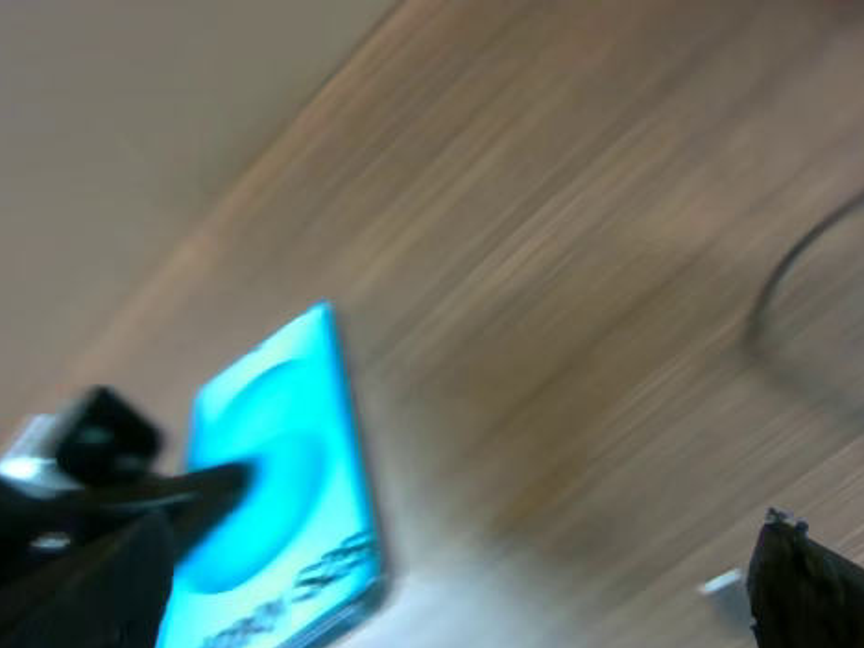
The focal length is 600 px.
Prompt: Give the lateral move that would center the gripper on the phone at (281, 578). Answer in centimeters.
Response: left 4.4

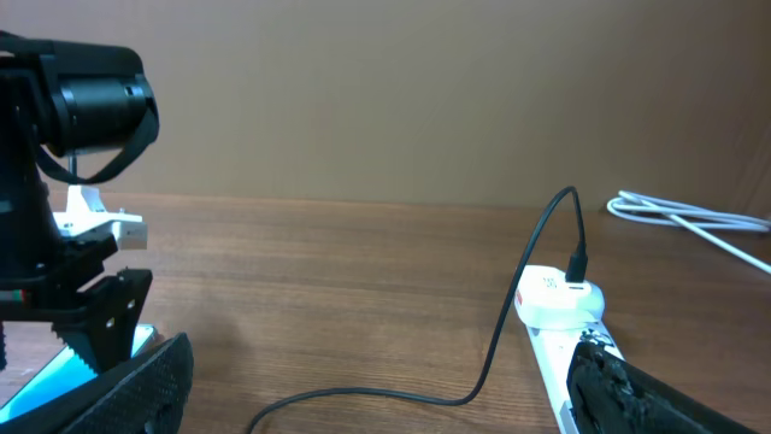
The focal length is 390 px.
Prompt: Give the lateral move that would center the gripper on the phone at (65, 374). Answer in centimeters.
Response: left 25.1

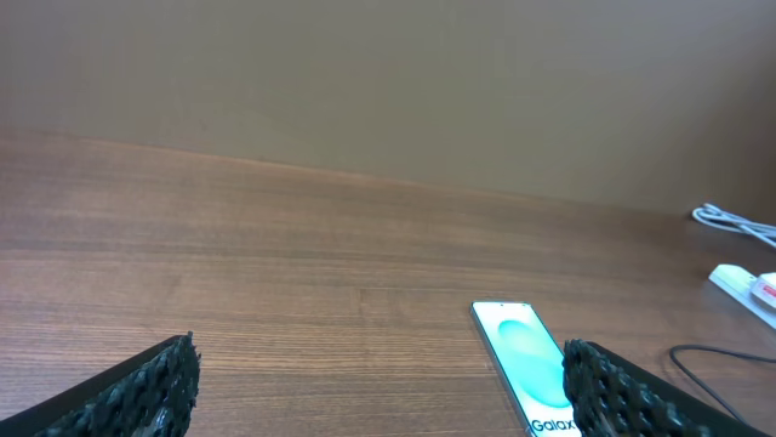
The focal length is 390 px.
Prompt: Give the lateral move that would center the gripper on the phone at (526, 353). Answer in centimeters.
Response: right 12.4

